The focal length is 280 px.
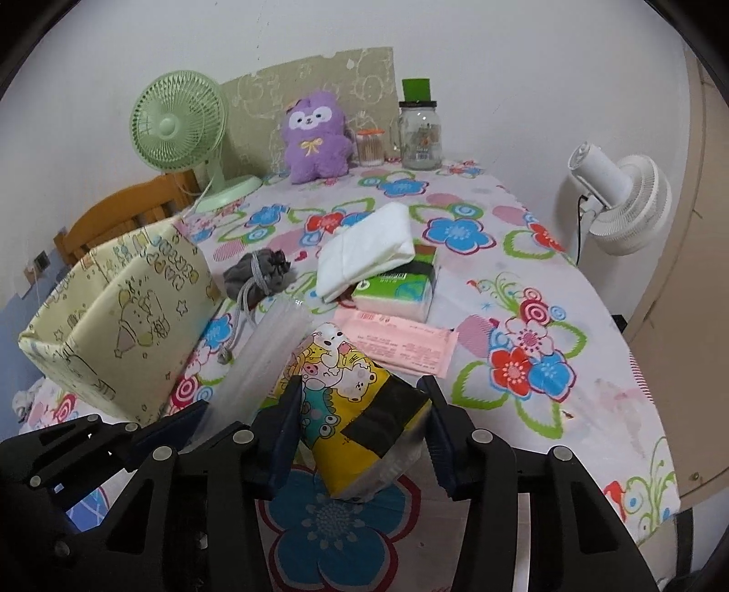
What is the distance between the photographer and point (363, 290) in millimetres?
206

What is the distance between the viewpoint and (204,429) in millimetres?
120

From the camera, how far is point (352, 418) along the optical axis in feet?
0.318

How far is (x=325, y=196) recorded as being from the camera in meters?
0.430

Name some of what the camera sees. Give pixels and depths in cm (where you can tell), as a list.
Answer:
- pink packet (401, 342): 18.5 cm
- tabletop (538, 292): 21.3 cm
- glass jar (422, 137)
- yellow storage box (123, 328): 13.8 cm
- green tissue pack (397, 292): 19.7 cm
- green fan (178, 125): 34.2 cm

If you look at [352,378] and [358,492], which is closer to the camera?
[358,492]

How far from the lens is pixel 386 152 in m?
0.557

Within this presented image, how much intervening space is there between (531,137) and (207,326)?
0.786 m

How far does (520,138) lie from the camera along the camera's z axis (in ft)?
1.709

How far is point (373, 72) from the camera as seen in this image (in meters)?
0.456

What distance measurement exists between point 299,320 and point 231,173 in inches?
27.06

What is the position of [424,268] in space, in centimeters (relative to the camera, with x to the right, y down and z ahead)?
(4.9, -3.3, 21.2)

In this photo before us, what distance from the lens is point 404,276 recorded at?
0.681 feet

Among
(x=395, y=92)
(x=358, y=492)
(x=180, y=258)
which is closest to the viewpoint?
(x=358, y=492)

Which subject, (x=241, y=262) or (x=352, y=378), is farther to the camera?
(x=241, y=262)

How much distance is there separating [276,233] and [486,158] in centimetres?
55.5

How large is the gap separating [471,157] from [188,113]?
24.33 inches

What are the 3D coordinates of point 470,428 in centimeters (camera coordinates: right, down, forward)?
(3.6, 3.8, 8.2)
